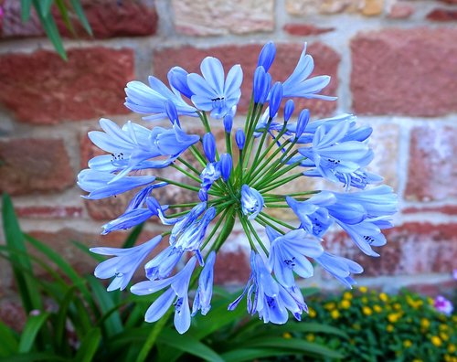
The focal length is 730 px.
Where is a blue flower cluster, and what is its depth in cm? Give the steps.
Pixel: (237, 188)
Endpoints: (80, 186), (390, 188)
Span in the image = √((390 − 80)² + (188 − 186)²) = 310 px
Physical span ≈ 16.5 cm
Distance = focal length × physical span / span in the image = 730 × 16.5 / 310 = 38.9 cm
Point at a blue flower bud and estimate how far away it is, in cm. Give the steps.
Pixel: (275, 99)
Endpoints: (271, 117), (278, 81)
Span in the image = √((278 − 271)² + (117 − 81)²) = 37 px
Physical span ≈ 1.9 cm
Distance = focal length × physical span / span in the image = 730 × 1.9 / 37 = 37.5 cm
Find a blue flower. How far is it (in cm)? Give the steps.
Pixel: (270, 295)
Endpoints: (249, 278), (299, 319)
Span in the image = √((299 − 249)² + (319 − 278)²) = 65 px
Physical span ≈ 3.4 cm
Distance = focal length × physical span / span in the image = 730 × 3.4 / 65 = 38.2 cm
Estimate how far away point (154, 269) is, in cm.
38.1
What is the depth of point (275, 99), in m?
0.391
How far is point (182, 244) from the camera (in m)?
0.368
